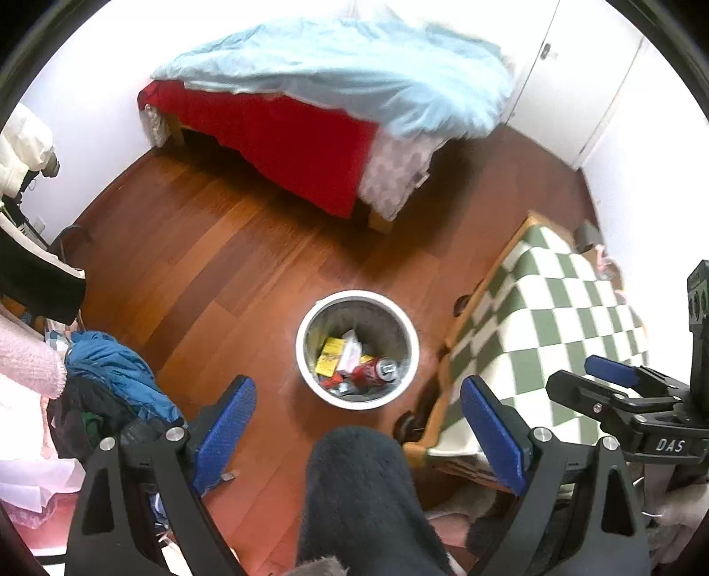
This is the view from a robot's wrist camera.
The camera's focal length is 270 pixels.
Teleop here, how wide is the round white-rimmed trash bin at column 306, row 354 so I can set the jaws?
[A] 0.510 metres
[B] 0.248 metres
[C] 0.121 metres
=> B
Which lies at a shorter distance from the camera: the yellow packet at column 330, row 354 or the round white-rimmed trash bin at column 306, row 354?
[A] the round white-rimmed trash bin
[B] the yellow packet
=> A
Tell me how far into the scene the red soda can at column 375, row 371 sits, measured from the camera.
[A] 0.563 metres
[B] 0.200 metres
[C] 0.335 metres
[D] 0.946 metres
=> A
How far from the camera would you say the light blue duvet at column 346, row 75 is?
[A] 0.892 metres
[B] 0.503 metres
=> B
